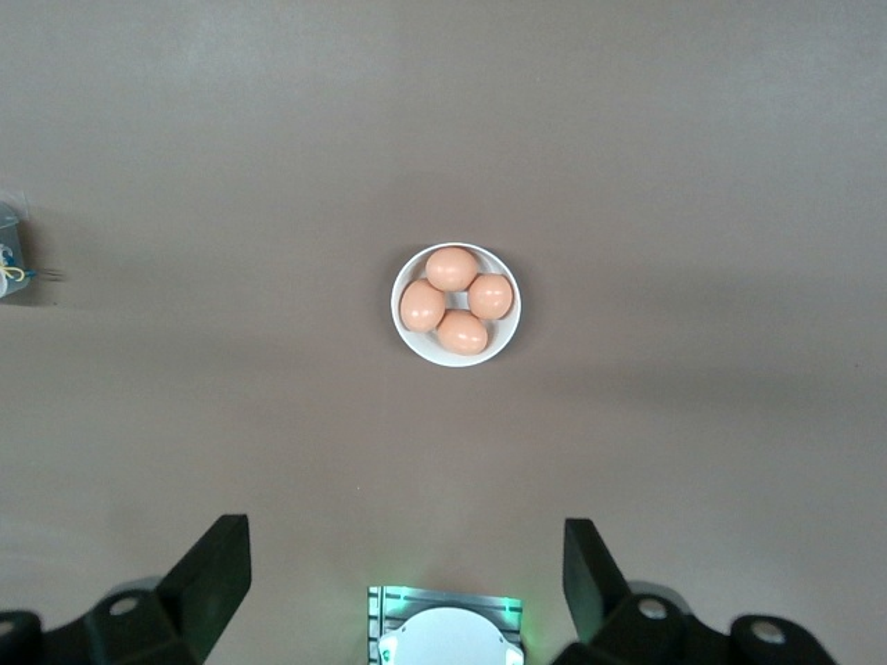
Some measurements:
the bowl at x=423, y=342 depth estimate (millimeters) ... 518
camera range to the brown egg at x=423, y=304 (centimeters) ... 49.3
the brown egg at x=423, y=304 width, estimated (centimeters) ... 4.0
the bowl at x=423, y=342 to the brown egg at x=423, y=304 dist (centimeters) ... 4.4
